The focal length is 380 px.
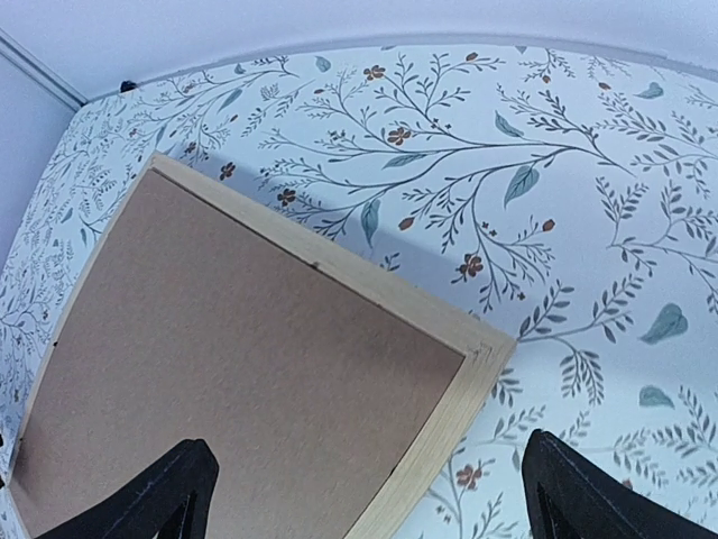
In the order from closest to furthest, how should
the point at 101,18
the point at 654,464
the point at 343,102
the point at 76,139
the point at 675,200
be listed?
the point at 654,464
the point at 675,200
the point at 343,102
the point at 101,18
the point at 76,139

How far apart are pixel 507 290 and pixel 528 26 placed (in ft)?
0.715

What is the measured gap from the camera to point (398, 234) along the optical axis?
22.7cm

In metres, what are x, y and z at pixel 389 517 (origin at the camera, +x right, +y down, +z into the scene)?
(0.014, 0.119, 0.156)

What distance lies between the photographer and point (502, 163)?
220mm

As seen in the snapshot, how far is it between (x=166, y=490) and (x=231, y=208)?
0.677 feet

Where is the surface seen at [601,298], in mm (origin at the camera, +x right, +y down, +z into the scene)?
(127, 16, 175)

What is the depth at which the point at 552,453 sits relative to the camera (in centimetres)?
7.8

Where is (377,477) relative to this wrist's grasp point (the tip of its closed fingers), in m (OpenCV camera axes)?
(0.006, 0.048, 0.072)

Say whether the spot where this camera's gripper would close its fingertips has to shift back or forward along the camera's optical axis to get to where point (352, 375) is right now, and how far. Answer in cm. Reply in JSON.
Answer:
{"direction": "forward", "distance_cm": 9.4}

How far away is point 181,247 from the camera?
25.5cm

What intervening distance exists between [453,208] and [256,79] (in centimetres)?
24.7

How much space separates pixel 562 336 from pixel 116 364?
0.304m

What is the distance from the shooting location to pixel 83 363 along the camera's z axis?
26.2 centimetres

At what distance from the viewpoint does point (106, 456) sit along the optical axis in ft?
0.739

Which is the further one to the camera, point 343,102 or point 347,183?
point 343,102

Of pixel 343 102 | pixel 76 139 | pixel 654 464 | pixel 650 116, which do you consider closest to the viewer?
pixel 654 464

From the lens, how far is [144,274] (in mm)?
263

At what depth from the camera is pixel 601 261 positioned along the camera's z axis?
7.12 inches

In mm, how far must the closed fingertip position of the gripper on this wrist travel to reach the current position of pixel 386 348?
93

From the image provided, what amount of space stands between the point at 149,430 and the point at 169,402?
3.0cm

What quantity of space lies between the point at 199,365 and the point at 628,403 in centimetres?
24.7

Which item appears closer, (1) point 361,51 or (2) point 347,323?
(2) point 347,323

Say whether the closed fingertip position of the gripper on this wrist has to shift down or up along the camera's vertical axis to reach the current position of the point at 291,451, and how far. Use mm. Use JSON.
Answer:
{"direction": "down", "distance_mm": 45}

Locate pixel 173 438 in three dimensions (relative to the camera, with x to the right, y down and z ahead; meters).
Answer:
(-0.121, 0.110, 0.210)

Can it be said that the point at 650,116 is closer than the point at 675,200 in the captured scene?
No

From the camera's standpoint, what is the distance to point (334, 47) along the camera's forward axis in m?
0.314
